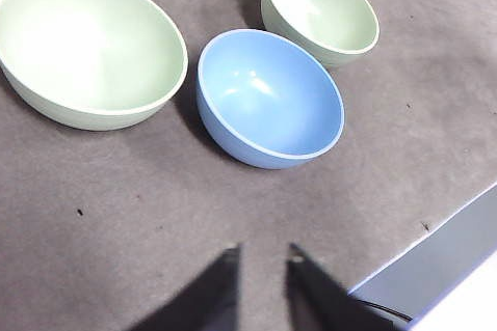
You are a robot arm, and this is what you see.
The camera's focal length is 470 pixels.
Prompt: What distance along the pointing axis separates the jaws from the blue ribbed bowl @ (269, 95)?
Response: 34.2 centimetres from the fingertips.

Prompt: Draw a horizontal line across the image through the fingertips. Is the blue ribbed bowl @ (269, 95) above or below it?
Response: The blue ribbed bowl @ (269, 95) appears above the fingertips in the image.

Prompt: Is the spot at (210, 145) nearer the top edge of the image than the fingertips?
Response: Yes.

